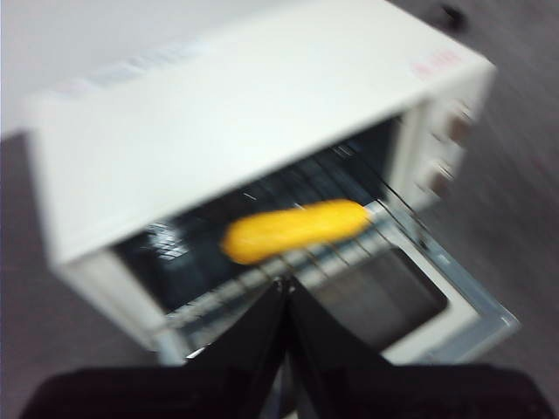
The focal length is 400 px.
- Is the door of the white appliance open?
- Yes, its door is folded down and open.
- Can you estimate how wide the corn near (296, 229) actually is?
- 3.8 centimeters
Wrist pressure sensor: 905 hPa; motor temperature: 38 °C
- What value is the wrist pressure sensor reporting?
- 905 hPa
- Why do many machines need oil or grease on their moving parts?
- Lubrication reduces friction and wear, so the parts move smoothly and last longer.
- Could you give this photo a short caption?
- Toy-like white oven seen from above
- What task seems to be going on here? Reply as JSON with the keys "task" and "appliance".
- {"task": "putting food into or taking it out of an oven", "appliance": "small white oven"}
- How long does the corn near (296, 229) measure from end to end?
- 13.7 centimeters
- Please tell me the depth of the corn near (296, 229) as seen from the camera.
- 34.9 centimeters
